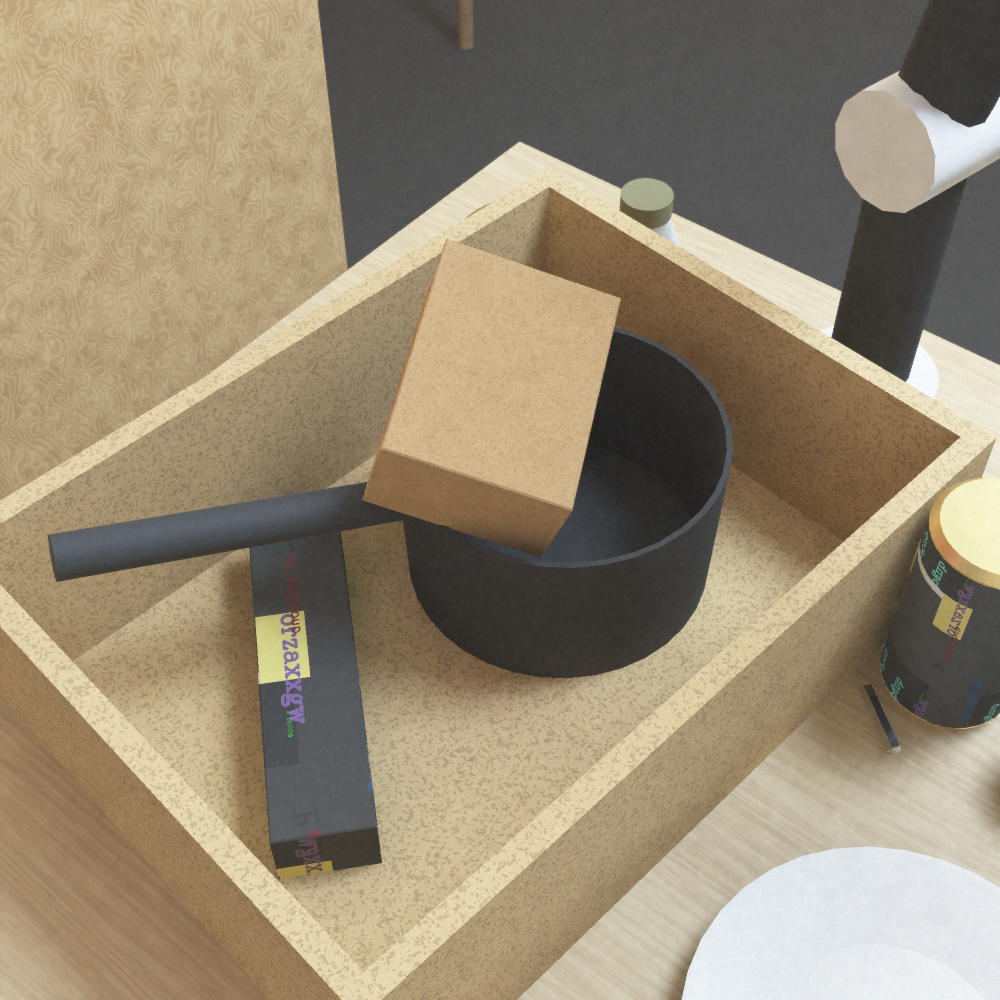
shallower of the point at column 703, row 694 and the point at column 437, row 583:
The point at column 703, row 694
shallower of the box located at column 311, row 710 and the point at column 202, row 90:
The box located at column 311, row 710
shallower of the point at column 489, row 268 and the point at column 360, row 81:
The point at column 489, row 268
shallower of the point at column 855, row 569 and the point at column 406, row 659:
The point at column 855, row 569
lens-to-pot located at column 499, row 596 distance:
685 mm
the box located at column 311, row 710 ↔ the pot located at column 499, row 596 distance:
105 mm
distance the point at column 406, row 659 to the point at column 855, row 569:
239 mm
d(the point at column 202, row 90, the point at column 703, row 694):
683 mm
